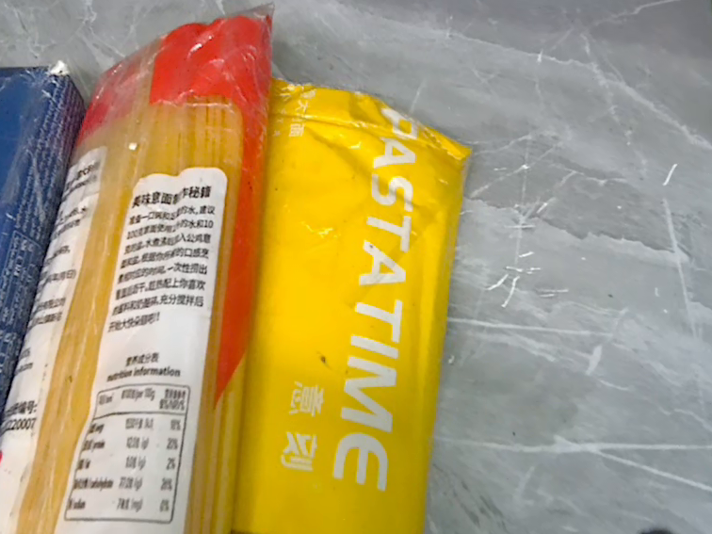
Prompt: Which is the more distant of the spot at pixel (2, 463) and the spot at pixel (648, 303)?
Response: The spot at pixel (648, 303).

Prompt: How far does the spot at pixel (597, 218) lie from the point of view of this shot? No need to be exact.
Response: 10 inches.

Prompt: Compute the norm of the vector from the spot at pixel (597, 218) to the spot at pixel (216, 529). No need to be exact.
Response: 7 inches.

Prompt: What distance is the spot at pixel (85, 313) from the camera at? No need to be exact.
Response: 7 inches.

Prompt: Would the spot at pixel (216, 529) be more than 3 inches from the camera in this shot?
Response: Yes.

Prompt: Is the spot at pixel (308, 522) farther from the camera than the spot at pixel (677, 346), or is it the other way around?
Response: The spot at pixel (677, 346).

